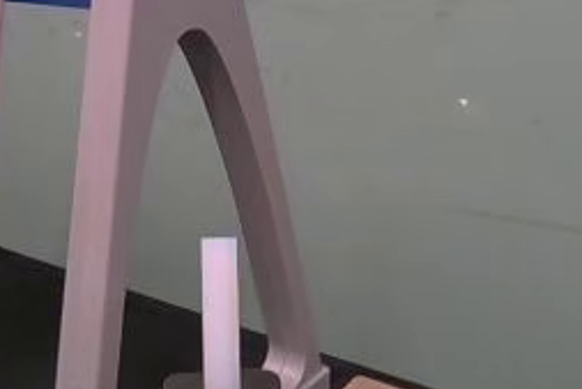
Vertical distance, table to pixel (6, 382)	0.000 metres.
